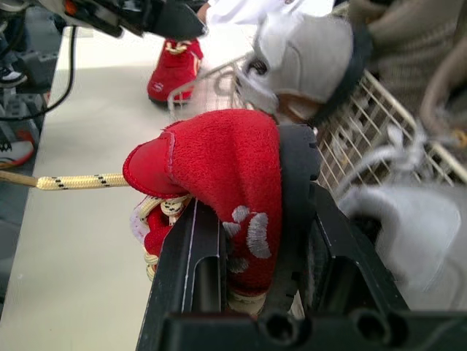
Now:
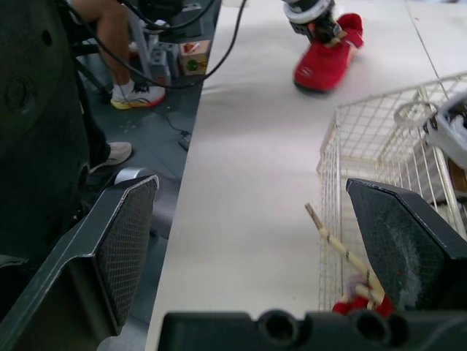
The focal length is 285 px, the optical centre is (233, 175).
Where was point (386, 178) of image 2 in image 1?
hidden
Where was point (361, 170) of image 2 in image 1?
hidden
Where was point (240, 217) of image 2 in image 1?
[101, 237]
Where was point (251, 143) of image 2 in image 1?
[108, 161]
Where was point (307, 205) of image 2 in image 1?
hidden
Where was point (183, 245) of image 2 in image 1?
[30, 288]
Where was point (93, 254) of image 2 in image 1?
on the gripper
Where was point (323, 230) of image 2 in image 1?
hidden
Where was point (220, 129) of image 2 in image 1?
[71, 153]
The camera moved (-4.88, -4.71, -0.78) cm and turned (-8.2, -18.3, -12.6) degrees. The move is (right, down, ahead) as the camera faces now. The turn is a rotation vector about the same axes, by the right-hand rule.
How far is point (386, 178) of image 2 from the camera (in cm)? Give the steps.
Same point in image 1: hidden, so can't triangulate
Depth by eye ≈ 33.0 cm
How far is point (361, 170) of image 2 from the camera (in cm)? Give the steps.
Same point in image 1: hidden, so can't triangulate
Depth by eye ≈ 34.1 cm
